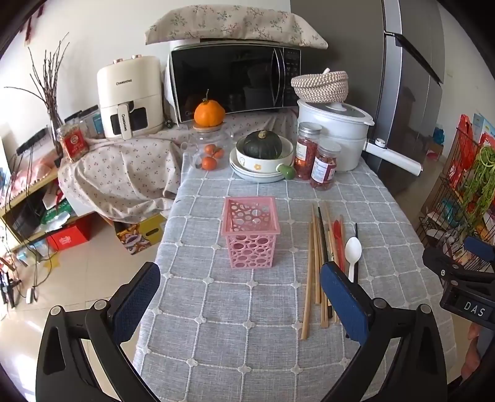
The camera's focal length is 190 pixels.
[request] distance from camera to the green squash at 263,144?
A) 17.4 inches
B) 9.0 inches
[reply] A)
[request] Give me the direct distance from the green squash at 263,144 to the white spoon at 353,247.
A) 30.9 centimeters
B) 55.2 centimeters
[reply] A)
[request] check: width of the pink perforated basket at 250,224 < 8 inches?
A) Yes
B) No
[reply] A)
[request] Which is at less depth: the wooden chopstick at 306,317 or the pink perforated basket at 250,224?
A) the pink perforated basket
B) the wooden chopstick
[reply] B)
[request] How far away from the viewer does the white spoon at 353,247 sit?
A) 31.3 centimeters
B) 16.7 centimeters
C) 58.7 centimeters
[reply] A)
